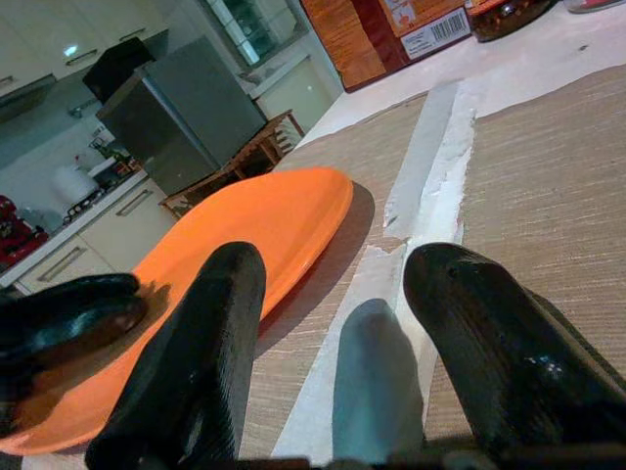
Tell me how far into the scene pixel (602, 269) sits, measured from the camera. Measure in centimeters. 9.9
In the actual world, pixel (323, 441) is how far from the plate located at (284, 219) (centimeters)? 14.9
How far away does the plate located at (284, 219) sit from the point where this was shot (centimeters)? 24.0
is pixel (340, 399) closer than 30 centimetres to the camera
Write 1 for yes and 0 for no. 1
